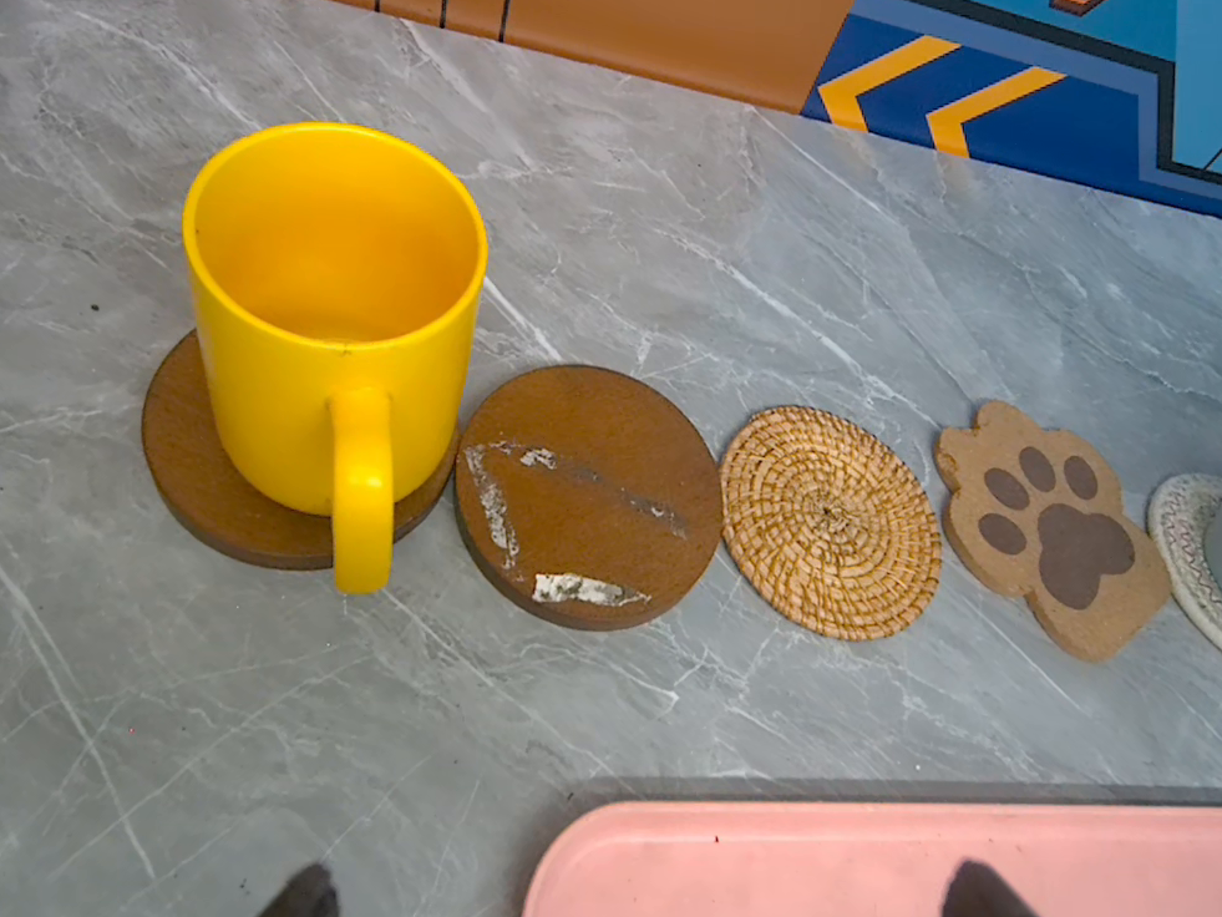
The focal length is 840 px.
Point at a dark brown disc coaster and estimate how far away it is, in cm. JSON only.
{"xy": [588, 501], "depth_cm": 32.9}
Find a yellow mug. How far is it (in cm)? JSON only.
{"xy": [330, 221], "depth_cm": 27.5}
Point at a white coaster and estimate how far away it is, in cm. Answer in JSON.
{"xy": [1186, 501], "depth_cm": 44.2}
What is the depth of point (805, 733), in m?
0.318
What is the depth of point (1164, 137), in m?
0.608
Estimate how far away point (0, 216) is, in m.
0.332
